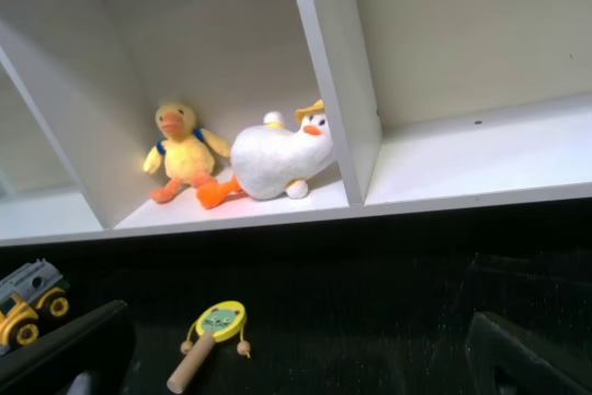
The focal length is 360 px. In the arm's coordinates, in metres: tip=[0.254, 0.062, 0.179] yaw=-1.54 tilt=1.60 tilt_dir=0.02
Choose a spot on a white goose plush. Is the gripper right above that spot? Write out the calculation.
White goose plush: pixel (279, 157)
Going straight down, the gripper lands: below the image
Error right in the image ≈ -0.041 m
Error up in the image ≈ 0.256 m
Image right, in the arm's axes = (cos(yaw), sin(yaw)) = (cos(-1.54), sin(-1.54)) = (0.031, -1.000)
Image up, in the arm's axes = (-sin(yaw), cos(yaw)) = (1.000, 0.031)
Move = error right × image right + error up × image up = -0.041 × (0.031, -1.000) + 0.256 × (1.000, 0.031) = (0.255, 0.049) m
Target = tip + move = (0.254, 0.062) + (0.255, 0.049) = (0.509, 0.111) m
Distance to move = √(0.255² + 0.049²) = 0.260 m
Lined up (within 0.02 m)? 0.260 ≥ 0.02, so no
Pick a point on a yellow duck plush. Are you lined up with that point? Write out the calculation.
Yellow duck plush: pixel (183, 149)
Going straight down, the gripper lands: below the image
Error right in the image ≈ -0.180 m
Error up in the image ≈ 0.372 m
Image right, in the arm's axes = (cos(yaw), sin(yaw)) = (cos(-1.54), sin(-1.54)) = (0.031, -1.000)
Image up, in the arm's axes = (-sin(yaw), cos(yaw)) = (1.000, 0.031)
Move = error right × image right + error up × image up = -0.180 × (0.031, -1.000) + 0.372 × (1.000, 0.031) = (0.366, 0.192) m
Target = tip + move = (0.254, 0.062) + (0.366, 0.192) = (0.620, 0.254) m
Distance to move = √(0.366² + 0.192²) = 0.413 m
Lined up (within 0.02 m)? 0.413 ≥ 0.02, so no
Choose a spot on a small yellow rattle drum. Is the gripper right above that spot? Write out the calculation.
Small yellow rattle drum: pixel (220, 323)
Going straight down, the gripper lands: below the image
Error right in the image ≈ -0.133 m
Error up in the image ≈ 0.177 m
Image right, in the arm's axes = (cos(yaw), sin(yaw)) = (cos(-1.54), sin(-1.54)) = (0.031, -1.000)
Image up, in the arm's axes = (-sin(yaw), cos(yaw)) = (1.000, 0.031)
Move = error right × image right + error up × image up = -0.133 × (0.031, -1.000) + 0.177 × (1.000, 0.031) = (0.173, 0.138) m
Target = tip + move = (0.254, 0.062) + (0.173, 0.138) = (0.427, 0.200) m
Distance to move = √(0.173² + 0.138²) = 0.221 m
Lined up (within 0.02 m)? 0.221 ≥ 0.02, so no
